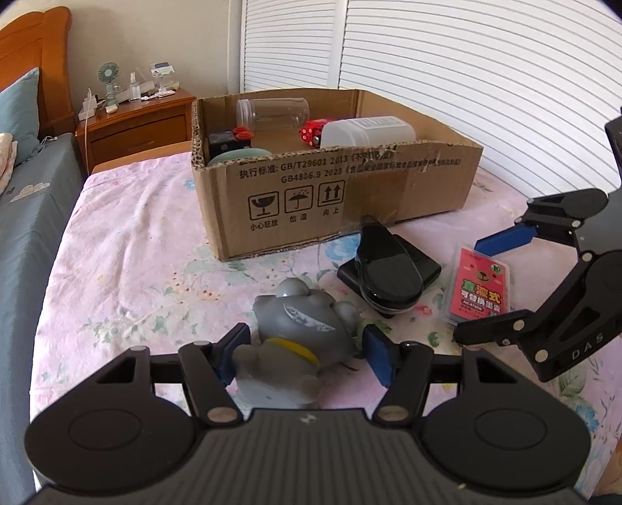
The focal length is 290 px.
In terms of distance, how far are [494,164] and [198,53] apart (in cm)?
136.7

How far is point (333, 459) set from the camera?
1.80 inches

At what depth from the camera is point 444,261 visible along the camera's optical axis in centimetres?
22.2

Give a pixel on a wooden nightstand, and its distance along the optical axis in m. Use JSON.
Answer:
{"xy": [136, 121], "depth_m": 0.812}

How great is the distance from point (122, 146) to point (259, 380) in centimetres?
108.5

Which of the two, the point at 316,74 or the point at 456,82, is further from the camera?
the point at 316,74

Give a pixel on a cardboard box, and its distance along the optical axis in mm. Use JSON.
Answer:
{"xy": [350, 194], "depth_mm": 207}

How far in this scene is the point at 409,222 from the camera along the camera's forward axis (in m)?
0.255

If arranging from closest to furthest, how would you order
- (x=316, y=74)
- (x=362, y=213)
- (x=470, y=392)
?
(x=470, y=392)
(x=362, y=213)
(x=316, y=74)

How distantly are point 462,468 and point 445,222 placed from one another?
259mm

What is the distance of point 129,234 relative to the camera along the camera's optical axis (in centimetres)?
22.4

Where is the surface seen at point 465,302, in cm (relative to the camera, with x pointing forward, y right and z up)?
(17.8, 11.0, -2.9)

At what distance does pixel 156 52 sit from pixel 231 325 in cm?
143.2

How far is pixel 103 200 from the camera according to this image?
0.261 meters

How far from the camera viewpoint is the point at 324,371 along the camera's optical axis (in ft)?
0.498

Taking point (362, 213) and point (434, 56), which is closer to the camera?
point (362, 213)

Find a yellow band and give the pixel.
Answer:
(300, 349)

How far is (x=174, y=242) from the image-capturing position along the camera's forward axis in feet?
0.718

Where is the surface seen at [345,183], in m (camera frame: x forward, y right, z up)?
(0.198, 0.026, 0.054)

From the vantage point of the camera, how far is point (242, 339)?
12.7 centimetres
